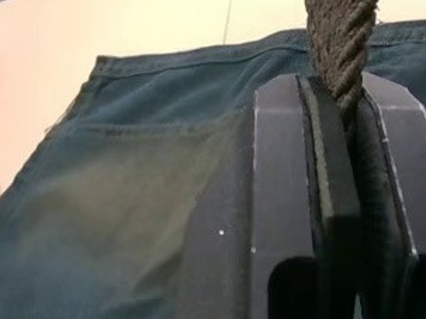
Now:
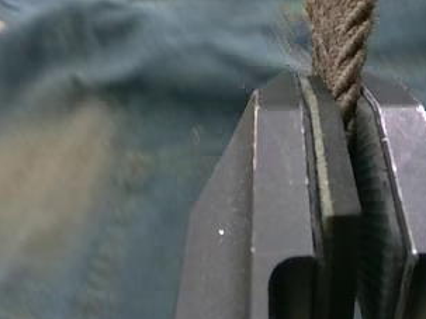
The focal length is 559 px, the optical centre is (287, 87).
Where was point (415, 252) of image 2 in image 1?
on the gripper
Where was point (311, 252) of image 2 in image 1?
on the gripper
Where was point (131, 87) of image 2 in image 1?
out of view
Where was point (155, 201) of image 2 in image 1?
out of view
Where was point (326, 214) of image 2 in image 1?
on the gripper
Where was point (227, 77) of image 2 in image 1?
out of view
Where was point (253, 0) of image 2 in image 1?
out of view
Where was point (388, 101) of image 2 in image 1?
on the gripper
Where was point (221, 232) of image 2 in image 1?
on the gripper
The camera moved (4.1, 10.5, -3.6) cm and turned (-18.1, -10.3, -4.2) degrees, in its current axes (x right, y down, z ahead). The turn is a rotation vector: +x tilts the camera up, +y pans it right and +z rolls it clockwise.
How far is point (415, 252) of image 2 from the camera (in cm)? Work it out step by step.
Match in image 1: it moves with the camera, so can't triangulate
Estimated depth: about 5.8 cm
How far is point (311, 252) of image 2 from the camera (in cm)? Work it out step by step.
Match in image 1: it moves with the camera, so can't triangulate
Estimated depth: about 5.8 cm
